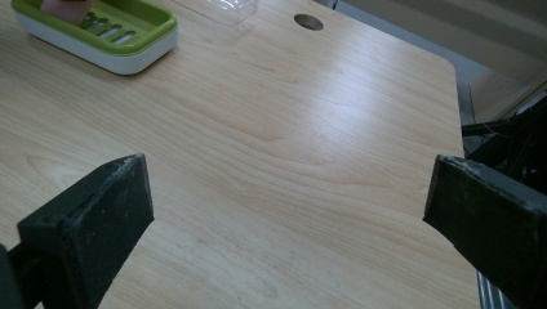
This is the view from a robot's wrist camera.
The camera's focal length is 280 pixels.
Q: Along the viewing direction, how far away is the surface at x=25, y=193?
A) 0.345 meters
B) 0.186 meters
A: B
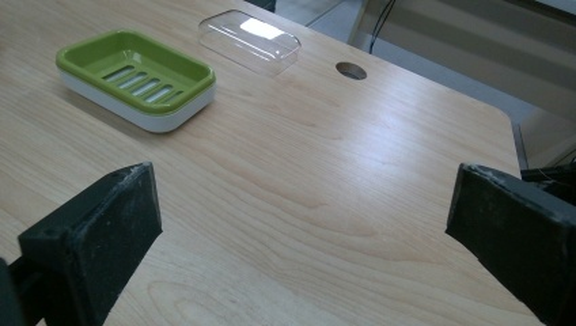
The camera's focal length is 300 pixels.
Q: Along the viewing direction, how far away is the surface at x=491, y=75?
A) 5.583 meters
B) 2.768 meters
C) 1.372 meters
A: C
